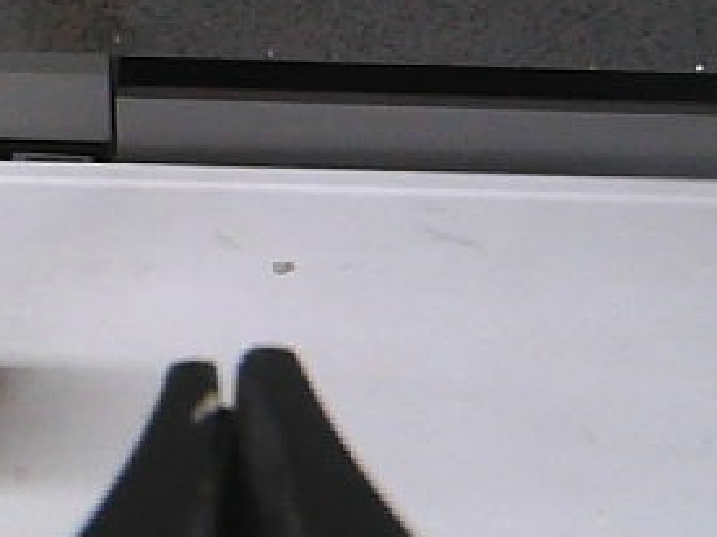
Prompt: what depth is the surface at x=562, y=60 at
[mm] Number only.
Response: 573

Prompt: Which is the closer of the two, the surface at x=528, y=527 or the surface at x=323, y=169?
Response: surface at x=528, y=527

Prompt: Work out how far the surface at x=144, y=76 is from the camera's viewpoint. [mm] Number only.
Response: 596

